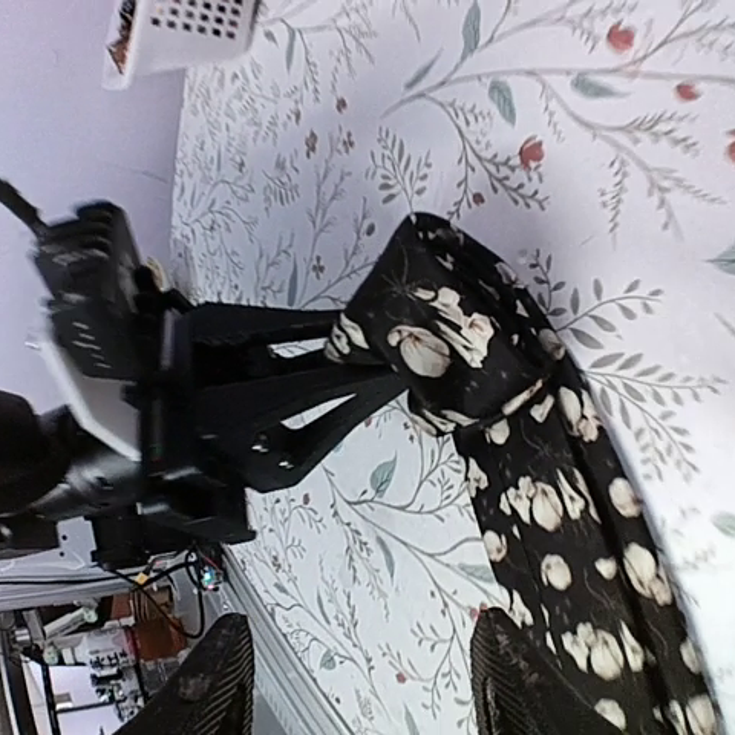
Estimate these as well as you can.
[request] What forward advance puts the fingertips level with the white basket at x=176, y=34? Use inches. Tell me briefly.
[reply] 13.8 inches.
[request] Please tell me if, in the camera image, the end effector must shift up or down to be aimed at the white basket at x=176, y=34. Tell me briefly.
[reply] Move the hand up.
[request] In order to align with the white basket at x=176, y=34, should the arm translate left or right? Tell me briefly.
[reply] I'd say left.
